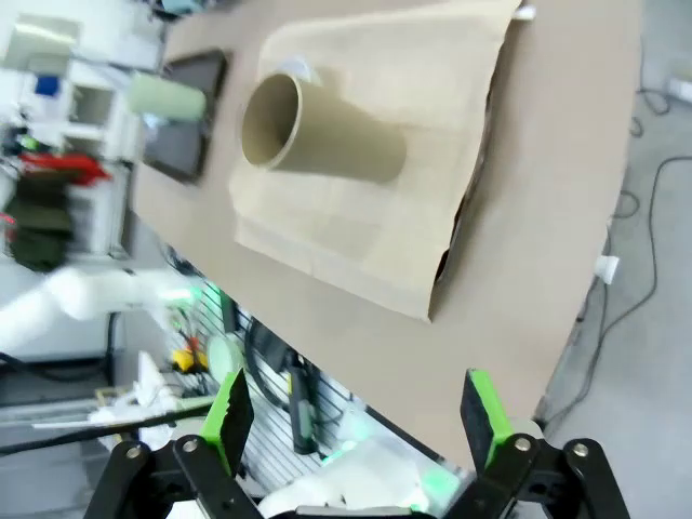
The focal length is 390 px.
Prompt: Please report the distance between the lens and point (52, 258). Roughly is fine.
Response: approximately 314 cm

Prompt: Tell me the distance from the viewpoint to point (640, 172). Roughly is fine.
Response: approximately 92 cm

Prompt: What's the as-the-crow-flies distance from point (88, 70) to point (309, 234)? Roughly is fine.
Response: approximately 393 cm

